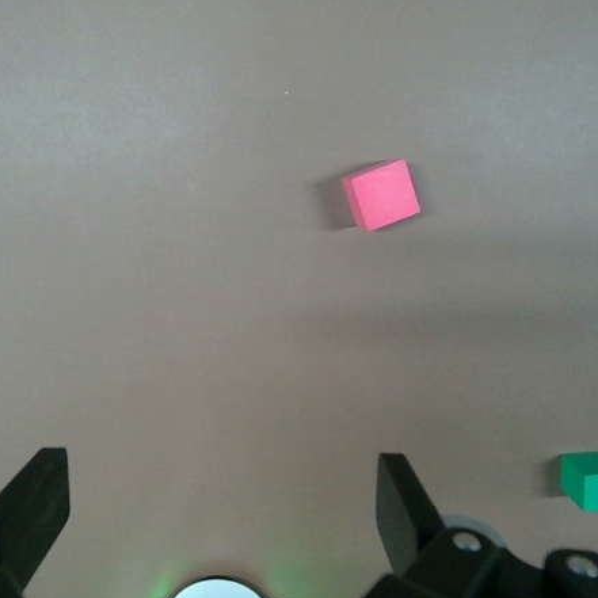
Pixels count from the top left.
<question>How should I move, left or right, to get my gripper in line with the pink cube?</question>
<answer>right</answer>
<question>Which vertical adjustment, up or down in the camera picture, aims the jaws straight at the pink cube?</question>
<answer>up</answer>
<question>38 in forward along the gripper axis — would that still leave it short of the pink cube? Return a boolean.</question>
<answer>False</answer>
